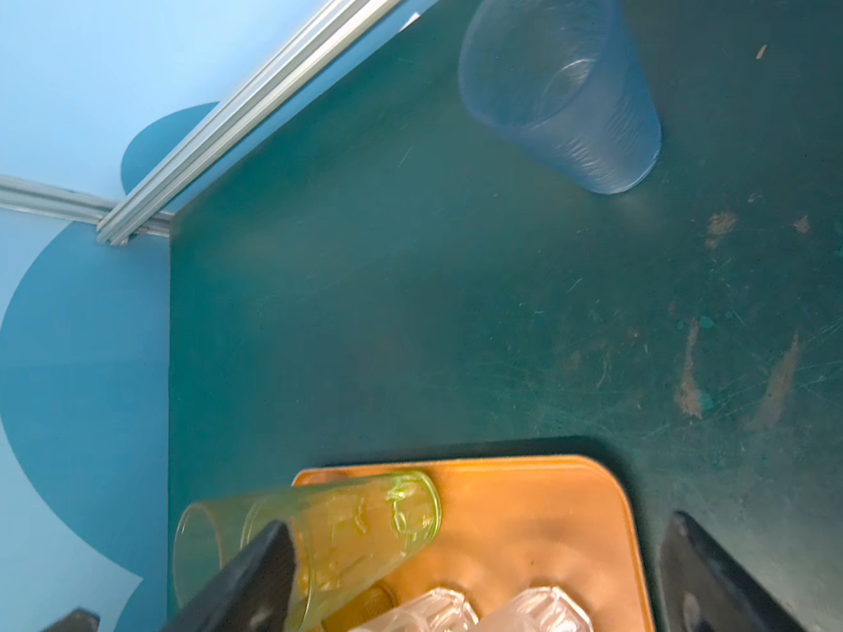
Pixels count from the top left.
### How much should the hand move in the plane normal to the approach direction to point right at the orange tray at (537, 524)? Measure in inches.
2.2 in to the right / 8.1 in down

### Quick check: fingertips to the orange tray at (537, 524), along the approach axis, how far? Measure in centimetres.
15.6 cm

